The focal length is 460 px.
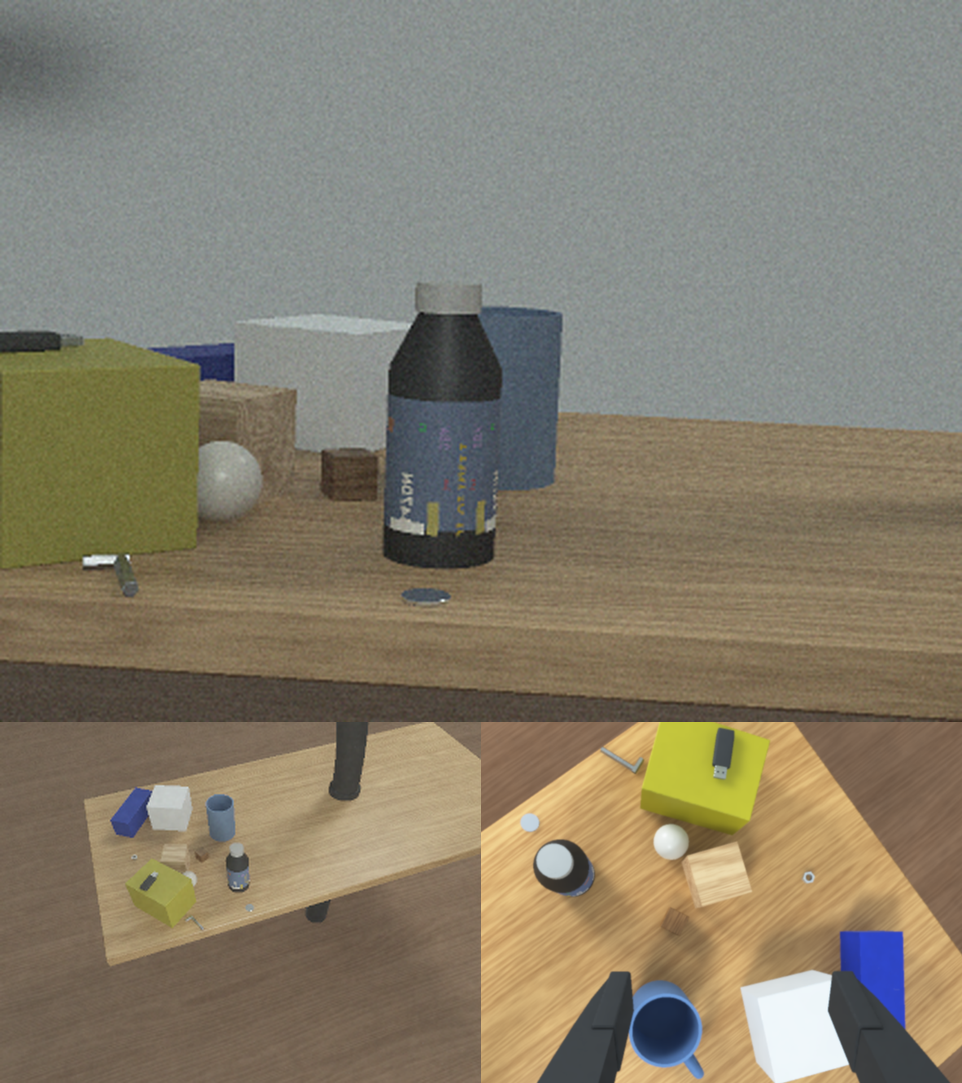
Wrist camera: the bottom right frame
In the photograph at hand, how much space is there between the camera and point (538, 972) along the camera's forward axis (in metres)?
0.509

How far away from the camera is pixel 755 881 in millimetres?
561

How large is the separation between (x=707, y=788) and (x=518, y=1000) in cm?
31.2

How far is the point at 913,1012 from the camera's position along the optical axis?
59.5 centimetres

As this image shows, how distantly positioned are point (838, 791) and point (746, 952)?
0.231 meters

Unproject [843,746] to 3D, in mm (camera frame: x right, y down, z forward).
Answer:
(331, -425, 1284)

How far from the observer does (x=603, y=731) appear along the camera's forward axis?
1160mm

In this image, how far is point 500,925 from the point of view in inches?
19.79

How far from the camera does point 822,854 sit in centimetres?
57.9

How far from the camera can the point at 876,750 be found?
51.27 inches

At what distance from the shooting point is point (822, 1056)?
19.22 inches

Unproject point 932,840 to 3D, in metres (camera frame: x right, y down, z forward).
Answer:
(0.584, -0.172, 1.324)

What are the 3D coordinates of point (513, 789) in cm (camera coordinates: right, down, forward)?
(-51.3, -27.9, 111.2)

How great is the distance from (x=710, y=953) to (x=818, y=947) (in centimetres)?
13.5

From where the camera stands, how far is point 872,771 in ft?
4.256

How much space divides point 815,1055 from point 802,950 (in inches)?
5.13
